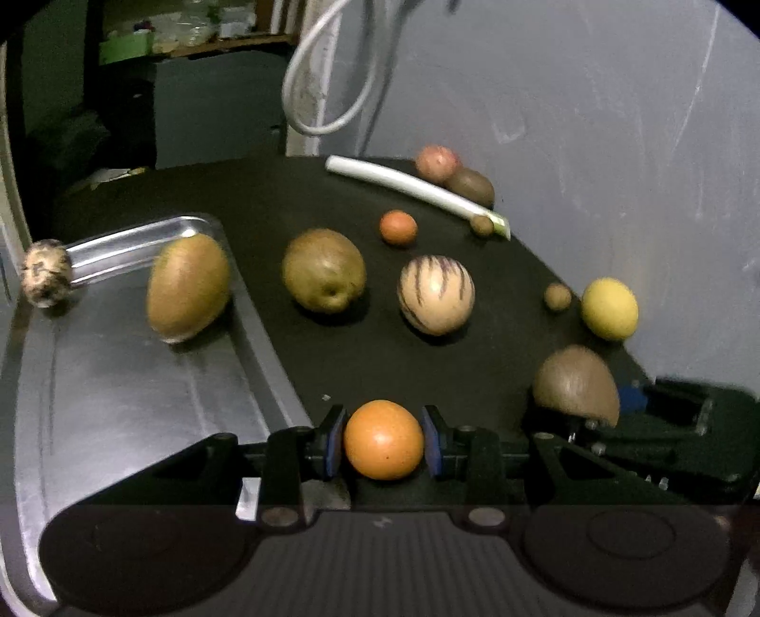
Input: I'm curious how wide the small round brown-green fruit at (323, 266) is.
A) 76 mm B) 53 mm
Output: B
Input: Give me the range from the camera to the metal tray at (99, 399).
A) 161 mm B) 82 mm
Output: A
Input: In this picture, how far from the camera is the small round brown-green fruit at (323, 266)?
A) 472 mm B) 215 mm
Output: B
